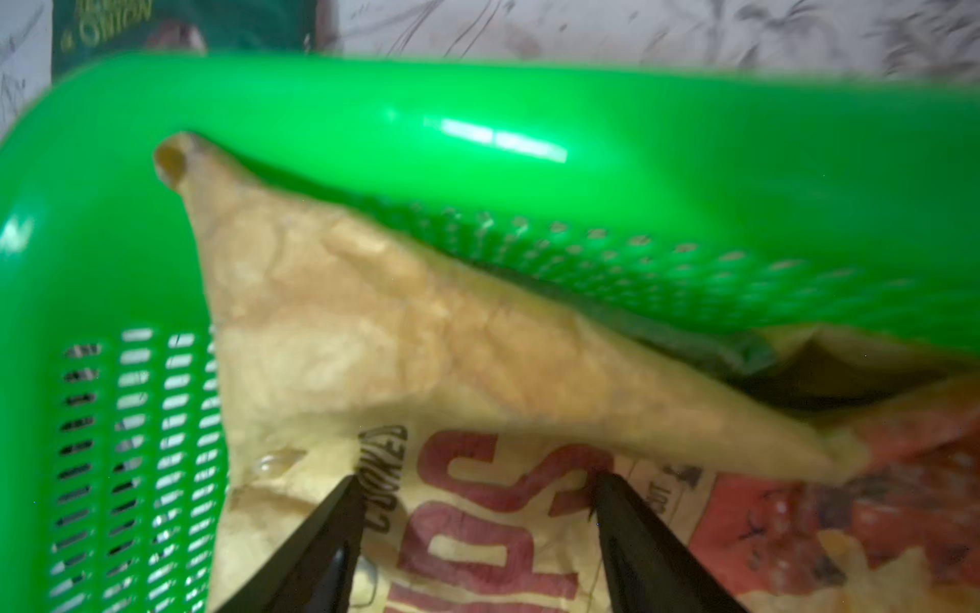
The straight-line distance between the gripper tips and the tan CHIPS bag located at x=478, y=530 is 1.4 cm.
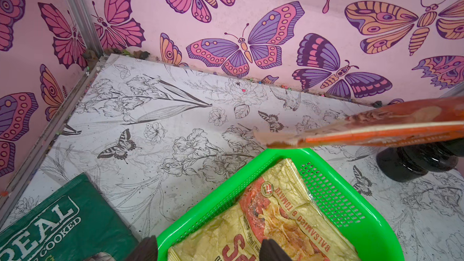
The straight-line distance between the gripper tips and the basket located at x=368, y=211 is 35.0 cm.
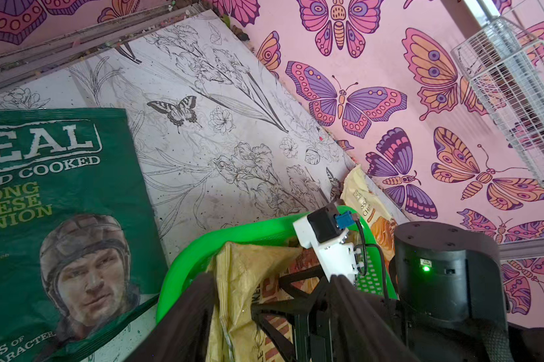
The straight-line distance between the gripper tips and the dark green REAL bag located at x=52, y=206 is 27.3 cm.
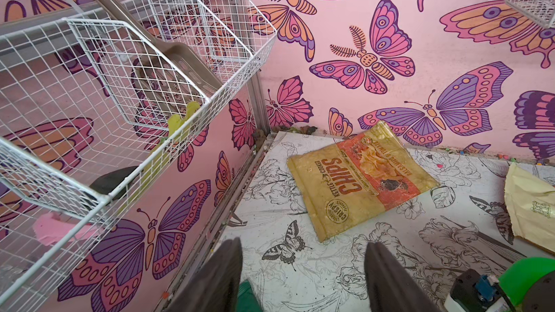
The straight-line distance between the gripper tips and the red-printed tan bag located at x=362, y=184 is 43.8 cm.
